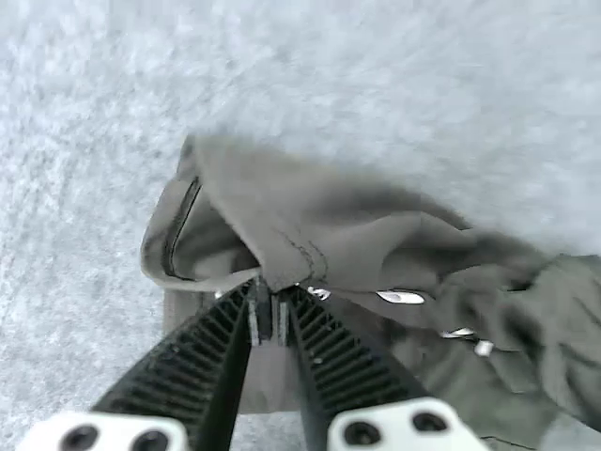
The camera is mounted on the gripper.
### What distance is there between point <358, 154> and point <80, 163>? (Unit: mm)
161 millimeters

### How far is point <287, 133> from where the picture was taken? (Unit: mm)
256 millimeters

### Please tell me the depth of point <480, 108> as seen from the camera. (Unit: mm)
272 millimeters

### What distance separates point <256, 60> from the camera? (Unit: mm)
250 millimeters

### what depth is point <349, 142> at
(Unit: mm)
263 millimeters

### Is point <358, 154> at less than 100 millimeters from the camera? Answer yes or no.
no

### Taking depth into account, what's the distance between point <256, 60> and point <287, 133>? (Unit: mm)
46 millimeters

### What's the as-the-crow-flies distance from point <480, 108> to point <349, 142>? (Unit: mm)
87 millimeters

